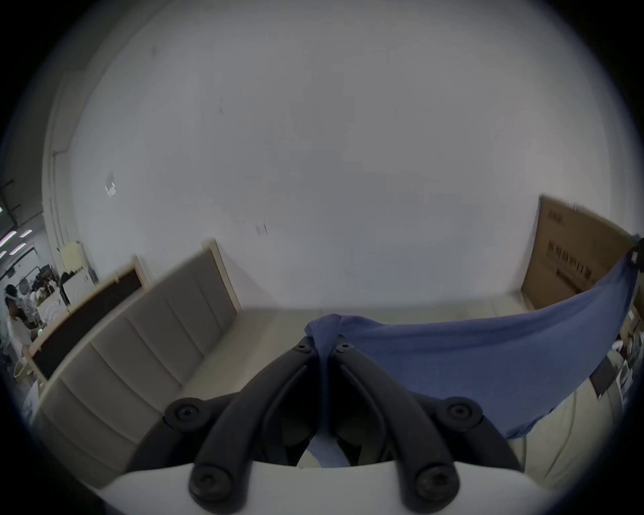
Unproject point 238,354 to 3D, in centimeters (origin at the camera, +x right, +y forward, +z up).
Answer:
(-32.1, 62.5, -36.9)

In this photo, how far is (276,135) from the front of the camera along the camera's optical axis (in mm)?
576

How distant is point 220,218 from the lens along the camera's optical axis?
0.745 m

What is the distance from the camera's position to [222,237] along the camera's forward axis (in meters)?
0.785

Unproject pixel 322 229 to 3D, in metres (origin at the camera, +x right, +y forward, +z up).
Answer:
(0.001, 0.699, 0.107)

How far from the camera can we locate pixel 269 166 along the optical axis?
0.628 meters

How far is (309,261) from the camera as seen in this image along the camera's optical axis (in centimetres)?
76.3

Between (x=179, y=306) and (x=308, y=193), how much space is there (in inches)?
24.62

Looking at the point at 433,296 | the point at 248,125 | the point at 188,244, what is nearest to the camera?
the point at 248,125

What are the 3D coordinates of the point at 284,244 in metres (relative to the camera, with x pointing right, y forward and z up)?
(-0.150, 0.750, 0.055)

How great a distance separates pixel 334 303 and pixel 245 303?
1.530 feet

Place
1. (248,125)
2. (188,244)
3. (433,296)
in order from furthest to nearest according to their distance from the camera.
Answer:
(188,244) > (433,296) > (248,125)

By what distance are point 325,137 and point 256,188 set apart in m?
0.320

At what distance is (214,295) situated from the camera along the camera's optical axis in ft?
2.438

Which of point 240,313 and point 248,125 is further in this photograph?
point 240,313

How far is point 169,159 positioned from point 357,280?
3.508 ft

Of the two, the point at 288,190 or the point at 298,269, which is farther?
the point at 298,269

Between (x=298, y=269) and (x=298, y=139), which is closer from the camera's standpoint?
(x=298, y=139)

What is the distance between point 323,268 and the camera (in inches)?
30.17

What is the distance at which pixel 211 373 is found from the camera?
1.764ft

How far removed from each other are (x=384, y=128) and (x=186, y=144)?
2.718 feet

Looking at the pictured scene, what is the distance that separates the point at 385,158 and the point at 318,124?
0.254 meters

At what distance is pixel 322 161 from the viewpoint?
595 millimetres
